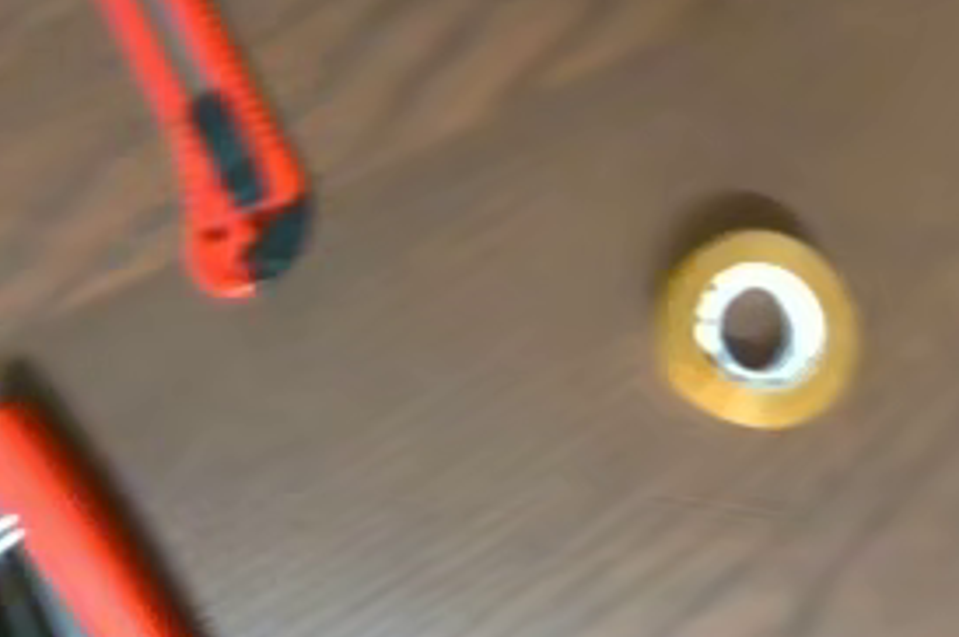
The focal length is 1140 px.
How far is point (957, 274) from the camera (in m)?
0.348
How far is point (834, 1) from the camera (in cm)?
35.5
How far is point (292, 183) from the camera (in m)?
0.325
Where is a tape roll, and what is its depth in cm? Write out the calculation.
Pixel: (771, 386)
Edges: (659, 330), (855, 330)
Span in the image = 855 - 659 = 196 px
Physical span ≈ 5.7 cm
Depth = focal length × physical span / span in the image = 1140 × 5.7 / 196 = 33.2 cm
